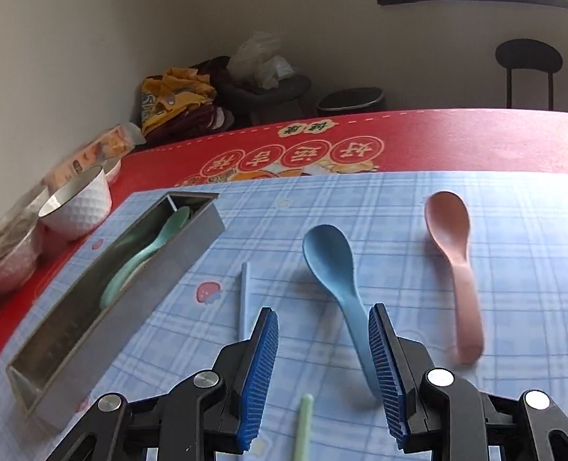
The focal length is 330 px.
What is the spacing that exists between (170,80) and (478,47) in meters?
1.057

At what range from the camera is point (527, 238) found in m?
0.206

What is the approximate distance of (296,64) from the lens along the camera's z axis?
1158 mm

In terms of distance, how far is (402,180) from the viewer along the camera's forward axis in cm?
32.0

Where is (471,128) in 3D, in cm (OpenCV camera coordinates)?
(25.0, -14.1, 37.4)

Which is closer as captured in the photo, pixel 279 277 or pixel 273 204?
pixel 279 277

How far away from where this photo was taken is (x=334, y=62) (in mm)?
1101

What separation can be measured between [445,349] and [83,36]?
1.160m

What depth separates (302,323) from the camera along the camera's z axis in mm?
220

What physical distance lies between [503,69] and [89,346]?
1299mm

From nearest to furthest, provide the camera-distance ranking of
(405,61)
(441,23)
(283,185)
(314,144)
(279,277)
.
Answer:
1. (279,277)
2. (283,185)
3. (314,144)
4. (441,23)
5. (405,61)

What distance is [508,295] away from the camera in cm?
17.7

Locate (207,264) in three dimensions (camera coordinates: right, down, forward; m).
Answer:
(-0.075, 0.032, 0.308)

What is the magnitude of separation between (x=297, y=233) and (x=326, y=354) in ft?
0.439

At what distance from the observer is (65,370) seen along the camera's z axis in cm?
19.6

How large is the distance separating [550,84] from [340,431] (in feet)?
3.877

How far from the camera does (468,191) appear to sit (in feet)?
0.902

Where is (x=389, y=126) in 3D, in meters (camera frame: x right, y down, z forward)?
(0.151, -0.154, 0.443)

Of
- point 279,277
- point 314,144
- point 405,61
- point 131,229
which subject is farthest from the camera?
point 405,61

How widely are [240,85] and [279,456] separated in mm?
1055

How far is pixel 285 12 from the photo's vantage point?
40.95 inches

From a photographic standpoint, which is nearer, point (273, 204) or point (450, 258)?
point (450, 258)

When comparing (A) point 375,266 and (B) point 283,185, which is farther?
(B) point 283,185
